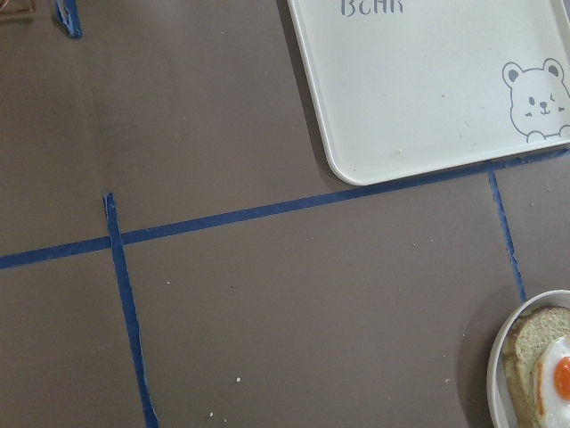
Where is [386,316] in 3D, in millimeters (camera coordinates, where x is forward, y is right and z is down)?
(407, 100, 98)

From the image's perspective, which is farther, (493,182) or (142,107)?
(493,182)

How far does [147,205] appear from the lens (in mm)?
350

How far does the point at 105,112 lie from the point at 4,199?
0.103 m

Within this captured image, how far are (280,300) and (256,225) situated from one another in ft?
0.235

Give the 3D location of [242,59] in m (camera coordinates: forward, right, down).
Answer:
(0.394, -0.041, -0.149)

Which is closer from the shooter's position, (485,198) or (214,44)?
(214,44)

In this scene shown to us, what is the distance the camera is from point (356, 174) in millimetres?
413

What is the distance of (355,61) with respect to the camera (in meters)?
0.431

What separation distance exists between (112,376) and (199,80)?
10.31 inches

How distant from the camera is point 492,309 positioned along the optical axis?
44.7cm

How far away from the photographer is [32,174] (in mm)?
326

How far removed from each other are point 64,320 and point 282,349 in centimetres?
18.0

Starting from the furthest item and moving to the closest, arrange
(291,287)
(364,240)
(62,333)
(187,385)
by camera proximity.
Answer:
(364,240)
(291,287)
(187,385)
(62,333)

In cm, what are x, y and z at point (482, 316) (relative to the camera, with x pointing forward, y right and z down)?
(44.1, 21.0, 10.7)

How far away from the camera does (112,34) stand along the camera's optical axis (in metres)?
0.359

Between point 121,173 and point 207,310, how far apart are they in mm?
136

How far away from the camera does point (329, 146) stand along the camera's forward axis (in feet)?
1.332

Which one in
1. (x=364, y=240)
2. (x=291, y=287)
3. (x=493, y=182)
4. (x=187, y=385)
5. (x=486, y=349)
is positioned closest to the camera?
(x=187, y=385)

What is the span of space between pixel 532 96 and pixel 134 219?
1.572ft

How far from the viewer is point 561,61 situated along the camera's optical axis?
0.528m

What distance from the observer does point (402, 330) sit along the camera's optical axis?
1.345ft

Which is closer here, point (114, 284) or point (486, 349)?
point (114, 284)
